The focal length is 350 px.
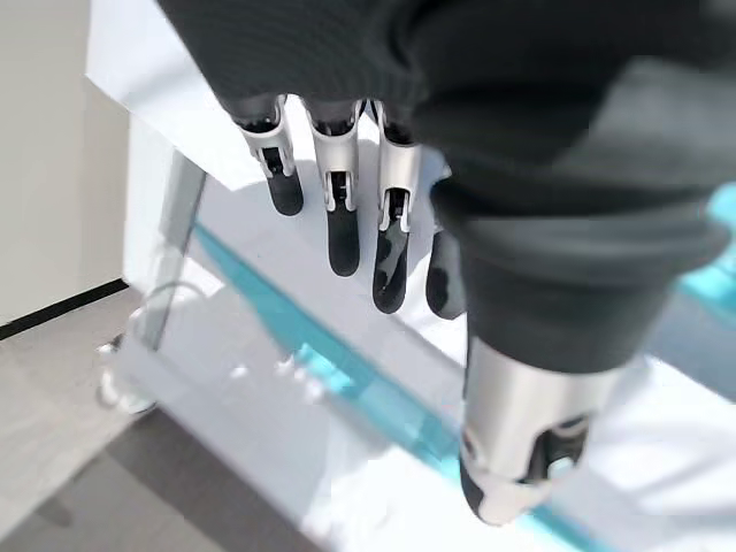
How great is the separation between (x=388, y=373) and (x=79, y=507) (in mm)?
482

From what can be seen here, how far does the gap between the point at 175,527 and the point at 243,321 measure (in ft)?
1.26

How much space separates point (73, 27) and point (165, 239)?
0.985 ft

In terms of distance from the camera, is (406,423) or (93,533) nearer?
(406,423)

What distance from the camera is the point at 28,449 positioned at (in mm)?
474

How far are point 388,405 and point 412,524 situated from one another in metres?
0.13

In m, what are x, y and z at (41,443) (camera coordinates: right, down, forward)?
(-0.440, 0.192, 0.486)

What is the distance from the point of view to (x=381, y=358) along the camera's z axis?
0.861 ft

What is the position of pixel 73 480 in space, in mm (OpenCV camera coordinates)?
(-388, 237, 476)

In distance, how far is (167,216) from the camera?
31.3 cm

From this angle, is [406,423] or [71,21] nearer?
[406,423]

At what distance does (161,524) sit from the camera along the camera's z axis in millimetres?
492

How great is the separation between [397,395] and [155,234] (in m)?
0.26

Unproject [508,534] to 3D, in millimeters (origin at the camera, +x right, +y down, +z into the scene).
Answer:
(113, 178, 275)

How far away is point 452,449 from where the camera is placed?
266 millimetres

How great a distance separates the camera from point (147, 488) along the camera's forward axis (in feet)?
1.68

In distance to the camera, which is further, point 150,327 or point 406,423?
point 150,327

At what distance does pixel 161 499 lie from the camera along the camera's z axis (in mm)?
513

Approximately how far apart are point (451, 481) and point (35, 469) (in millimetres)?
537

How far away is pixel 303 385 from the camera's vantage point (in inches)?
12.32

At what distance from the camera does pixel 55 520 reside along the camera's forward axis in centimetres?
44.0
